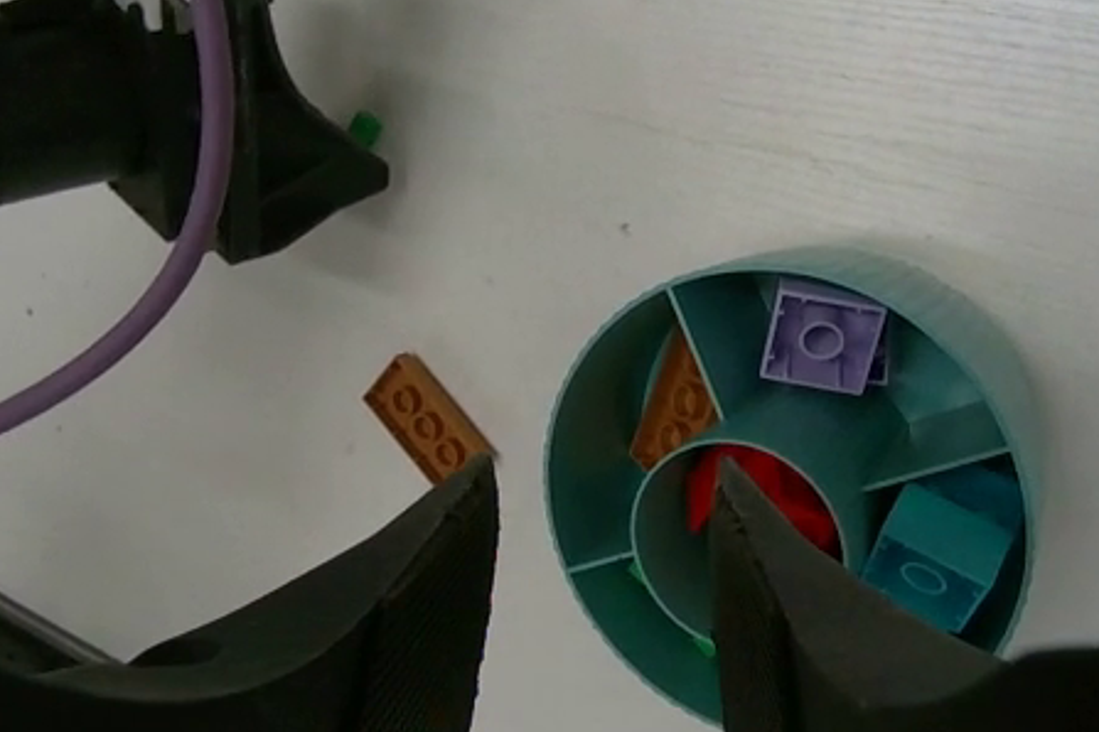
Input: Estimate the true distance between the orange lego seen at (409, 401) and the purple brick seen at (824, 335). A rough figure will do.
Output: 22 cm
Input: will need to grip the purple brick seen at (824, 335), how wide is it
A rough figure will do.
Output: 3 cm
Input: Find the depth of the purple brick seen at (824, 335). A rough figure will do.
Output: 29 cm
